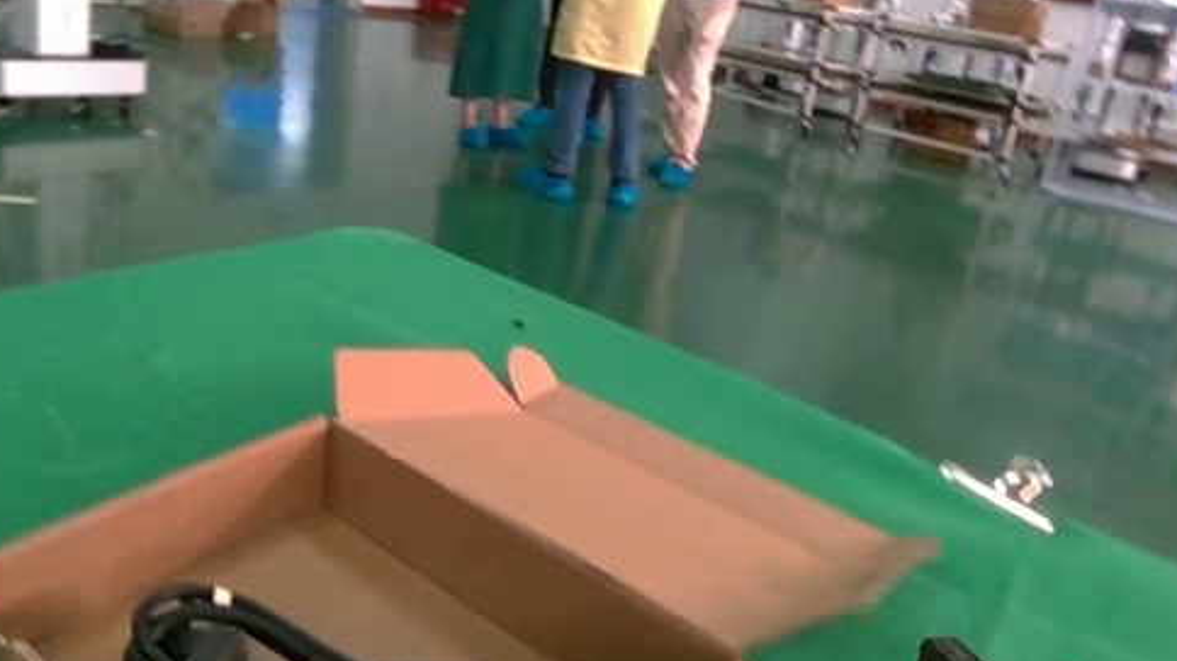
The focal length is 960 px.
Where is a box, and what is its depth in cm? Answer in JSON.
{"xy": [993, 10], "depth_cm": 454.5}
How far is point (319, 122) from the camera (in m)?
4.073
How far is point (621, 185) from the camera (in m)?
3.561
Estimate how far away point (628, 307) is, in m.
2.638
